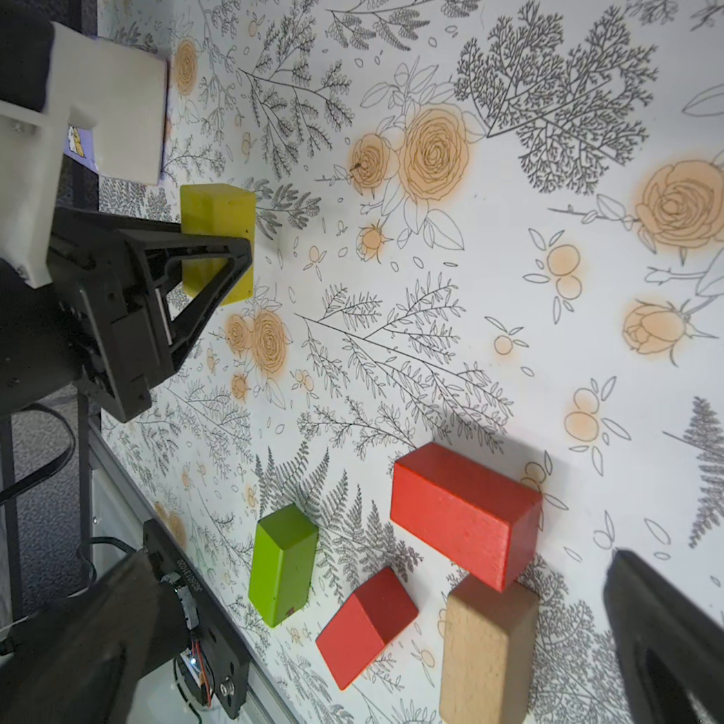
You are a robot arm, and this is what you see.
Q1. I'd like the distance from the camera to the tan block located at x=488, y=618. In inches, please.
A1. Around 7.4 in.

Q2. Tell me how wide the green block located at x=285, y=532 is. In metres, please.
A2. Around 0.039 m.

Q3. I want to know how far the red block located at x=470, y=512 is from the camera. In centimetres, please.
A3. Around 18.8 cm.

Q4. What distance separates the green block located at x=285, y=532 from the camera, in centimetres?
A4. Around 30.1 cm.

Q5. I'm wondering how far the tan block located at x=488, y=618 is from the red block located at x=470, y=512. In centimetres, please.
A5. Around 4.2 cm.

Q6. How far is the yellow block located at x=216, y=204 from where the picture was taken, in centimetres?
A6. Around 24.5 cm.

